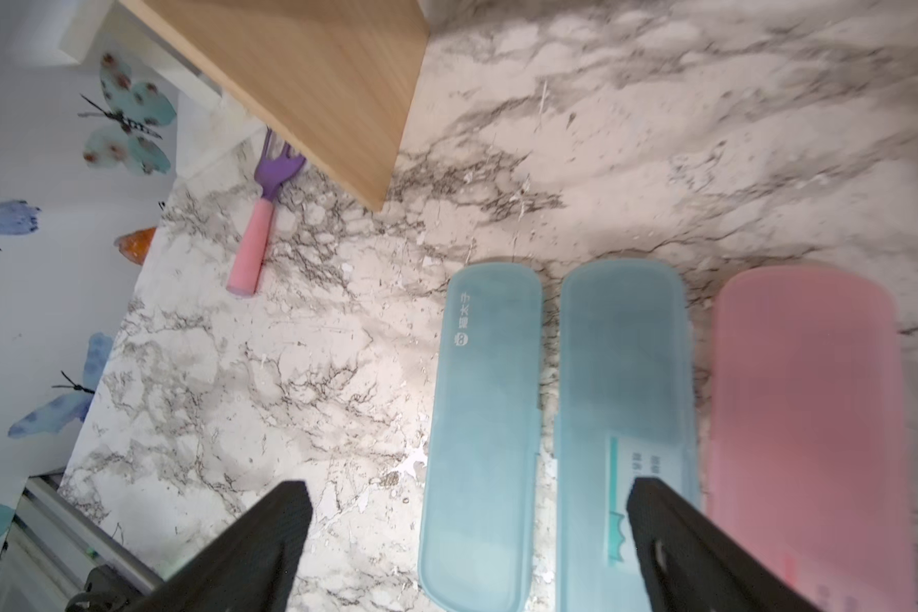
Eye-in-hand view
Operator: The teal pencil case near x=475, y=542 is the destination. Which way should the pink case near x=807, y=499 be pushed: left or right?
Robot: Left.
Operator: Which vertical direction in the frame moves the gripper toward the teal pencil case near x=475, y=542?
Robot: Down.
